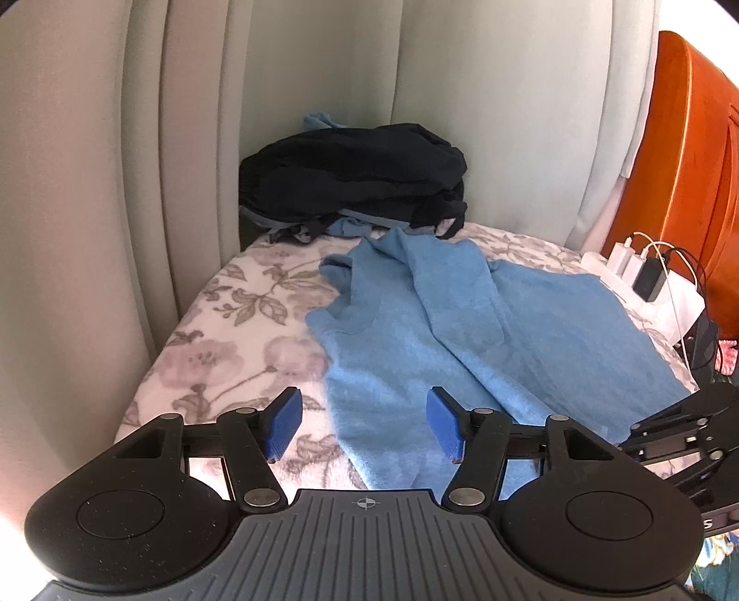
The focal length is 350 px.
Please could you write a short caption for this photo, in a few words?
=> Robot gripper facing clothes on a bed
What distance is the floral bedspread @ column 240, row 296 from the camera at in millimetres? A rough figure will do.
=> 342 millimeters.
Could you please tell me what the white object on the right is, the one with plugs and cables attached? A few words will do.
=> a power strip
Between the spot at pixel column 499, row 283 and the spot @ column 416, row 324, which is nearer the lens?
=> The spot @ column 416, row 324.
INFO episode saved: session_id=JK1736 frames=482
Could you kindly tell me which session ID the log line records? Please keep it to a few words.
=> JK1736
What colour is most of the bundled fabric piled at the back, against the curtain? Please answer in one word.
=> Black
